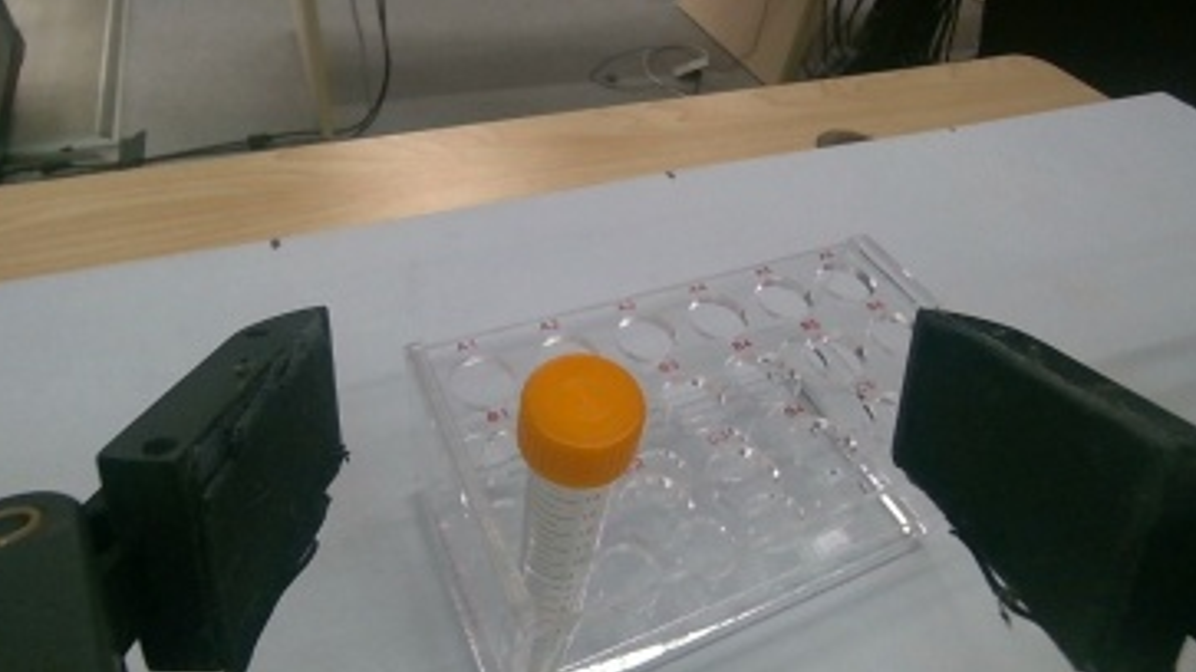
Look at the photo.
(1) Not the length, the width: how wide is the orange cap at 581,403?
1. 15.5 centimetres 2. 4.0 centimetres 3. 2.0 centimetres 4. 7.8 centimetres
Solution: 3
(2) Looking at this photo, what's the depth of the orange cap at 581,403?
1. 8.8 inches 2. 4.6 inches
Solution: 2
